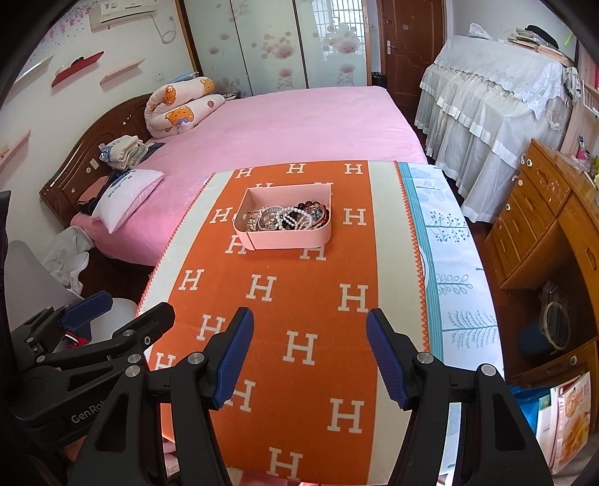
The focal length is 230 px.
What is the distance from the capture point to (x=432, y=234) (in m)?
0.395

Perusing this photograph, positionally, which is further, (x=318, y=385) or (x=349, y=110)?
(x=349, y=110)

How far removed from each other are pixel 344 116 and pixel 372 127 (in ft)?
0.725

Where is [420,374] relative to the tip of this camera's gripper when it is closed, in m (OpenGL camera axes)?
(0.041, -0.008, 0.059)

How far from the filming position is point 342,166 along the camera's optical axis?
21.88 inches

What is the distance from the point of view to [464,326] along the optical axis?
0.284m

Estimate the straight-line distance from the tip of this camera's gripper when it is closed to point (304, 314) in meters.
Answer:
0.212

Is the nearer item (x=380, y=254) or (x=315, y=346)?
(x=315, y=346)

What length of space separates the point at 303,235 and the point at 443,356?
0.291 metres

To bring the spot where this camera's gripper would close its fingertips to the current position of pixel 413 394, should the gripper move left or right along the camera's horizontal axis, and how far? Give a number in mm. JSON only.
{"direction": "right", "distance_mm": 35}

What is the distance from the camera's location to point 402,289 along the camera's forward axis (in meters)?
0.338

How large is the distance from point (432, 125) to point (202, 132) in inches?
74.76

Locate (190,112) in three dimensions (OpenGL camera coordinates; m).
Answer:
(-0.952, 1.151, -1.402)

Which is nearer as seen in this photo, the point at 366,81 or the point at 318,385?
the point at 318,385

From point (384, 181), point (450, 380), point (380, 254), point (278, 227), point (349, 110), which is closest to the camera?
point (450, 380)

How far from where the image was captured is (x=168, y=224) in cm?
75.3

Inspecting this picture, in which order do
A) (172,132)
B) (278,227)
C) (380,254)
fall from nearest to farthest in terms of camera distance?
(380,254) < (278,227) < (172,132)

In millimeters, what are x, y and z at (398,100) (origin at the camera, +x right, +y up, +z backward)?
(1338, 2340, -2688)

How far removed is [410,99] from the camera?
8.612ft

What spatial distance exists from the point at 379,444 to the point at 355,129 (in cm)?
115.5

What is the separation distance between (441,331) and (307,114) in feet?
4.372

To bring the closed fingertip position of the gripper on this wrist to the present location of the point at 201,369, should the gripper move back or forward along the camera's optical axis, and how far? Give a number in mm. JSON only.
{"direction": "back", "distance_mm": 57}

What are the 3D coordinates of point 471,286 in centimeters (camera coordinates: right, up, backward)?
(27.9, -5.2, -32.2)

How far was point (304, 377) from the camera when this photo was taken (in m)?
0.279

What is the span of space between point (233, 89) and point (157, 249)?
2605 mm

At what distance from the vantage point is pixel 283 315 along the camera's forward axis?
33.8 centimetres

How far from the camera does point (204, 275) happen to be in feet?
1.317
